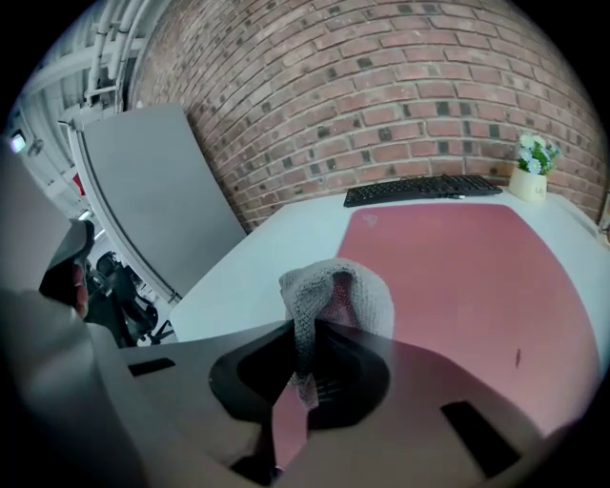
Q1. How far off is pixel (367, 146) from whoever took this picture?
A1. 37.7 cm.

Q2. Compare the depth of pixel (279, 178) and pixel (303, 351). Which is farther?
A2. Pixel (279, 178).

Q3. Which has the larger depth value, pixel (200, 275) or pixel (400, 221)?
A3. Pixel (200, 275).

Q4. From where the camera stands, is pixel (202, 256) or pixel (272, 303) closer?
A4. Pixel (272, 303).

